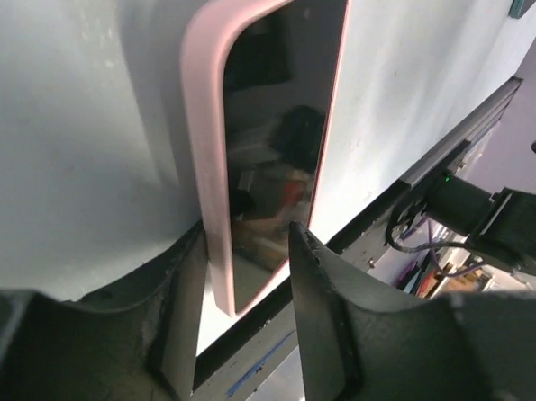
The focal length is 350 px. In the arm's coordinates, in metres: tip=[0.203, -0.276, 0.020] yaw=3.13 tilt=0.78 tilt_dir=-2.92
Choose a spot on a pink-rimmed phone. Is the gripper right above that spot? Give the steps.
Pink-rimmed phone: pixel (262, 46)
Spot straight below the gripper: (246, 229)
Error right in the image ~ 0.004 m
Error up in the image ~ 0.076 m
Image right, in the arm's axes = (cos(yaw), sin(yaw)) = (cos(3.13), sin(3.13)) = (-1.000, 0.012)
Image up, in the arm's axes = (-sin(yaw), cos(yaw)) = (-0.012, -1.000)
Move = error right * image right + error up * image up = 0.004 * (-1.000, 0.012) + 0.076 * (-0.012, -1.000) = (-0.005, -0.076) m
Goal = tip + move = (0.203, -0.276) + (-0.005, -0.076) = (0.198, -0.352) m
Length of the move = sqrt((-0.005)**2 + (-0.076)**2) = 0.076 m
Lined up (within 0.02 m)? 0.076 >= 0.02, so no
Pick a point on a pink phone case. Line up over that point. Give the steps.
Pink phone case: pixel (216, 25)
Spot straight below the gripper: (246, 229)
Error right in the image ~ -0.012 m
Error up in the image ~ 0.085 m
Image right, in the arm's axes = (cos(yaw), sin(yaw)) = (cos(3.13), sin(3.13)) = (-1.000, 0.012)
Image up, in the arm's axes = (-sin(yaw), cos(yaw)) = (-0.012, -1.000)
Move = error right * image right + error up * image up = -0.012 * (-1.000, 0.012) + 0.085 * (-0.012, -1.000) = (0.011, -0.085) m
Goal = tip + move = (0.203, -0.276) + (0.011, -0.085) = (0.214, -0.361) m
Length of the move = sqrt(0.011**2 + (-0.085)**2) = 0.086 m
Lined up before moving (within 0.02 m)? 0.086 >= 0.02, so no
